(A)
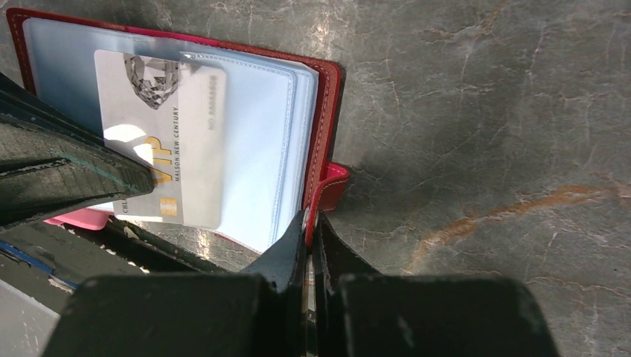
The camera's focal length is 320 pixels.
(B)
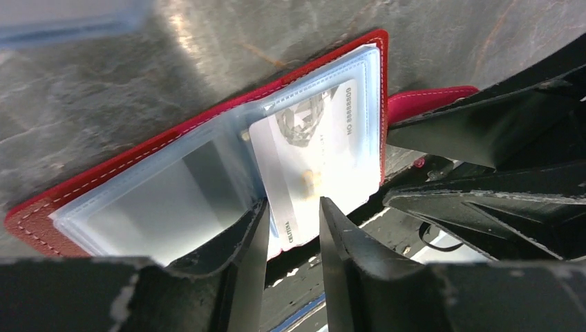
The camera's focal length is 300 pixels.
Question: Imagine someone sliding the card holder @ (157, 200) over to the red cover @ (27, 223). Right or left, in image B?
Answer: left

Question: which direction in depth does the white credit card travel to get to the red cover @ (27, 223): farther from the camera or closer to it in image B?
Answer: closer

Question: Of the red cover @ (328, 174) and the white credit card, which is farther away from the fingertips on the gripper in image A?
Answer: the white credit card

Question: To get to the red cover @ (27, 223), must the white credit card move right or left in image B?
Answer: left

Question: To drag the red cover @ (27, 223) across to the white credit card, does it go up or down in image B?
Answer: up

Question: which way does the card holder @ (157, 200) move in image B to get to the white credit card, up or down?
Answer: up

